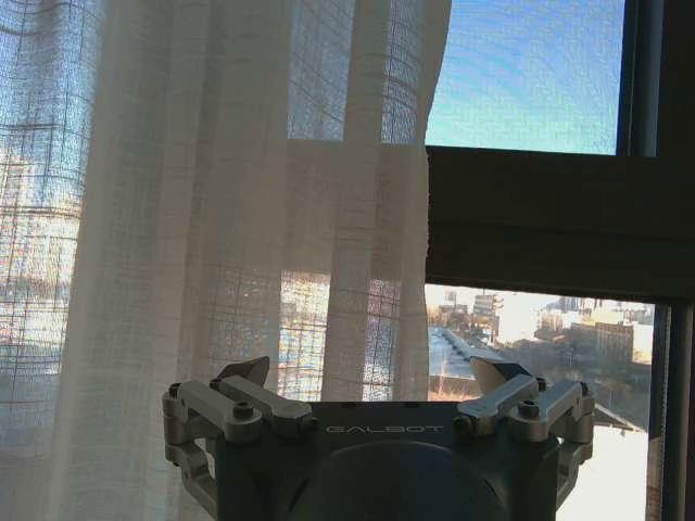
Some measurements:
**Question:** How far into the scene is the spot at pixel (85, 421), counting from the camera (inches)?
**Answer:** The spot at pixel (85, 421) has a depth from the camera of 13.2 inches.

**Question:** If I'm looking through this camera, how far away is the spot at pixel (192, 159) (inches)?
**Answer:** Measured from the camera, the spot at pixel (192, 159) is 13.7 inches away.

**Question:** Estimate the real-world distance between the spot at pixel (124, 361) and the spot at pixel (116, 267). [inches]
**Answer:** A straight line from the spot at pixel (124, 361) to the spot at pixel (116, 267) would be 3.0 inches long.

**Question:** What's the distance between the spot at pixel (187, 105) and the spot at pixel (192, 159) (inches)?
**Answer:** The distance from the spot at pixel (187, 105) to the spot at pixel (192, 159) is 1.8 inches.

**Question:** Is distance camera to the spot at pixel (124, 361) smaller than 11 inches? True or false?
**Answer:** false

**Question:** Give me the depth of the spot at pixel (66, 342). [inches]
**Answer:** As far as I can tell, the spot at pixel (66, 342) is 13.3 inches from the camera.

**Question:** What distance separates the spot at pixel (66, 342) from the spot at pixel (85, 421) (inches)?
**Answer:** Straight-line distance, the spot at pixel (66, 342) to the spot at pixel (85, 421): 2.5 inches.

